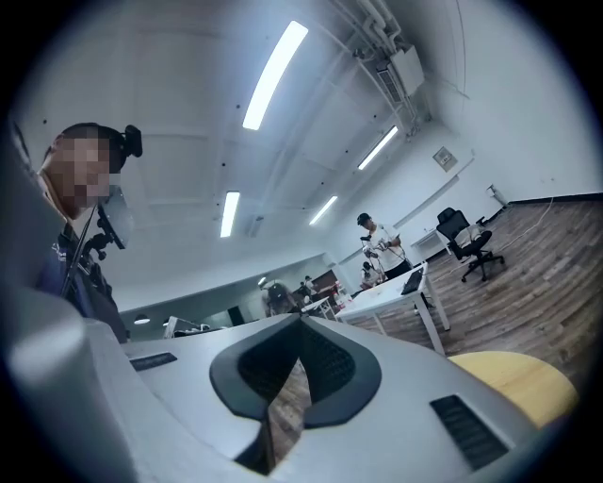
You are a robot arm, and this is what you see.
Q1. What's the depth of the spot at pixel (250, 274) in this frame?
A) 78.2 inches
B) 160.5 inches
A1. B

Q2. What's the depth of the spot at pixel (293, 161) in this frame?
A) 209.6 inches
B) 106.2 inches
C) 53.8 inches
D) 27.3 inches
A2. B

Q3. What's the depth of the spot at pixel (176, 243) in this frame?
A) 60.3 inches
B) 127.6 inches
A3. B

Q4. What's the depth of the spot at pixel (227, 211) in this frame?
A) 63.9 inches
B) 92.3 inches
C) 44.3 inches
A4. B

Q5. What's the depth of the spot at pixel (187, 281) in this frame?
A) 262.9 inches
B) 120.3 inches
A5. B

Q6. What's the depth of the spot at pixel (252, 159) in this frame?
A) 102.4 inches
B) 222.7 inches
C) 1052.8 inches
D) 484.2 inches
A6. A

